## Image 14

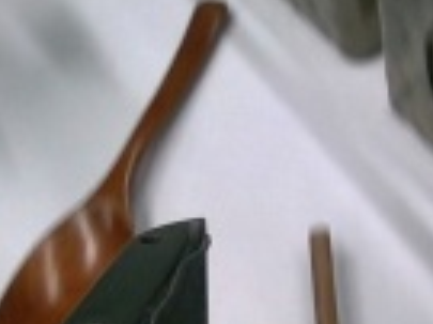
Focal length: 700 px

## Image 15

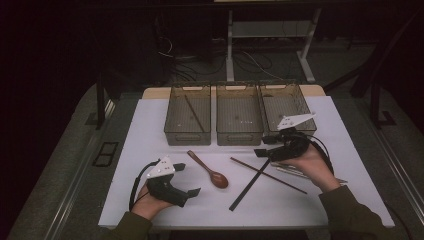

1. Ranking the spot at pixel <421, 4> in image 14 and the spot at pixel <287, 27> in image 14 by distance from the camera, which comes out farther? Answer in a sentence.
Of the spot at pixel <421, 4> in image 14 and the spot at pixel <287, 27> in image 14, the more remote from the camera is the spot at pixel <287, 27> in image 14.
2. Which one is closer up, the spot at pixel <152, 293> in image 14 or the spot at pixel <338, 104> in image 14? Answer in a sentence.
Of the spot at pixel <338, 104> in image 14 and the spot at pixel <152, 293> in image 14, the one nearer the lens is the spot at pixel <152, 293> in image 14.
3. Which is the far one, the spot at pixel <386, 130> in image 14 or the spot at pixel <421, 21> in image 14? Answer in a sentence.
Between the spot at pixel <386, 130> in image 14 and the spot at pixel <421, 21> in image 14, the object deeper in the scene is the spot at pixel <386, 130> in image 14.
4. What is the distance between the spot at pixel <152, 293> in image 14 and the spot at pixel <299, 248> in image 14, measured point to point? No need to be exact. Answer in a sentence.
The distance separating the spot at pixel <152, 293> in image 14 and the spot at pixel <299, 248> in image 14 is roughly 16 cm.
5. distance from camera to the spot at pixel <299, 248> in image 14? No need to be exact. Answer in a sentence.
Seen from the camera, the spot at pixel <299, 248> in image 14 lies at a depth of 23 cm.
